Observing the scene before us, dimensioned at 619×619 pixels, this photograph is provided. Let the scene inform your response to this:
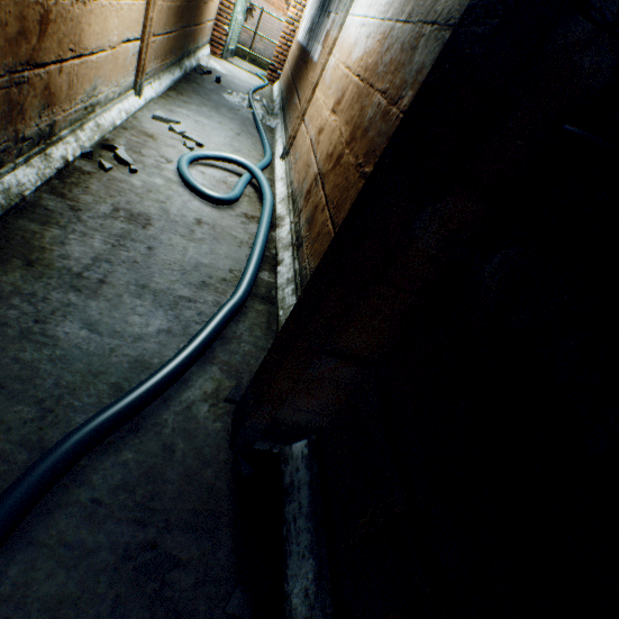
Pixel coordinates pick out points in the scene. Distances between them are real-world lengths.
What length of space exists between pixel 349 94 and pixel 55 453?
8.47 ft

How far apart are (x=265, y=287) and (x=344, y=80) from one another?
1738 mm

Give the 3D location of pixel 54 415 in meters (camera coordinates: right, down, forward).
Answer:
(-0.90, 0.37, 1.26)

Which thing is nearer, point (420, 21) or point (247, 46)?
point (420, 21)

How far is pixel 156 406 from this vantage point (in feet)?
4.77

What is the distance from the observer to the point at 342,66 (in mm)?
2891

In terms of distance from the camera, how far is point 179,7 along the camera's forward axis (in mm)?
4197

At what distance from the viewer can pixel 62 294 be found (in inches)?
63.8

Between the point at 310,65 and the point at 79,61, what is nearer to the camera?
the point at 79,61

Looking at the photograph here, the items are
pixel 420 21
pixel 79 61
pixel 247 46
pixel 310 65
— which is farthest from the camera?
pixel 247 46

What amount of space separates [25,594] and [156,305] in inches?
46.4

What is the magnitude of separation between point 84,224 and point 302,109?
275cm

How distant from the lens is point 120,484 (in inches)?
47.5

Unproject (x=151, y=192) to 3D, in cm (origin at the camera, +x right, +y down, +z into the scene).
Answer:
(-117, -87, 258)

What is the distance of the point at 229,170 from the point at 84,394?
2772 mm

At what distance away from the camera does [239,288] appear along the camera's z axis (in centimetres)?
209

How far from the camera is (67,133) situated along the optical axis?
2345 millimetres

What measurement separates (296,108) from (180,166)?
7.74 ft

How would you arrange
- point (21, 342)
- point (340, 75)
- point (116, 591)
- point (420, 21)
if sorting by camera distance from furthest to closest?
1. point (340, 75)
2. point (420, 21)
3. point (21, 342)
4. point (116, 591)

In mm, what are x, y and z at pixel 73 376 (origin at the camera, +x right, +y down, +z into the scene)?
(-922, 260, 1383)

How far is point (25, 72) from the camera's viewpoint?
1.71 m

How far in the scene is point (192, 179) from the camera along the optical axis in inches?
111

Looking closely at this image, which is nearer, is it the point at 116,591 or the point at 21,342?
the point at 116,591
